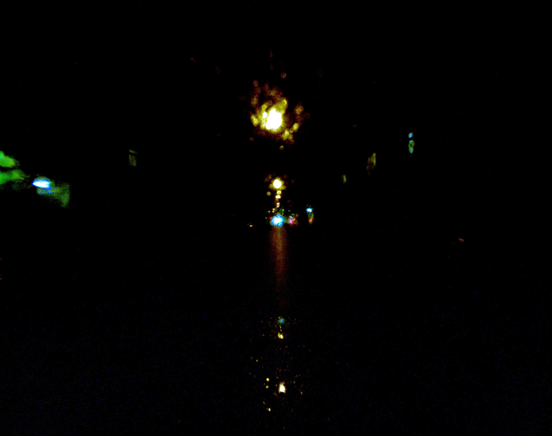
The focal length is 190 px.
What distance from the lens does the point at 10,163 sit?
8519 millimetres

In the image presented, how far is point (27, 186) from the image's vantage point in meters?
9.44

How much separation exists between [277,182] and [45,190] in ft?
103

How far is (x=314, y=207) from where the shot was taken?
4408 centimetres

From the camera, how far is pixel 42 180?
390 inches

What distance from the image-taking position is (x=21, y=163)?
8.97 m

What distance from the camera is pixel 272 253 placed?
967 centimetres

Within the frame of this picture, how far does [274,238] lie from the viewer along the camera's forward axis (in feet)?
55.1

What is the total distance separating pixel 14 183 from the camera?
9358mm

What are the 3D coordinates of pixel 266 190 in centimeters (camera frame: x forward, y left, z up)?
(5623, 307, 865)

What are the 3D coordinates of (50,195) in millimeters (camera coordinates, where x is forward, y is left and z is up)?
(11969, 13981, 1542)

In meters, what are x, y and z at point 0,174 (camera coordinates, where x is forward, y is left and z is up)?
(8.32, 11.86, 1.94)

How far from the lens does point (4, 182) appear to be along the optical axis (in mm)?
9327

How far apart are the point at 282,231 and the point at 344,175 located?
34.8 ft
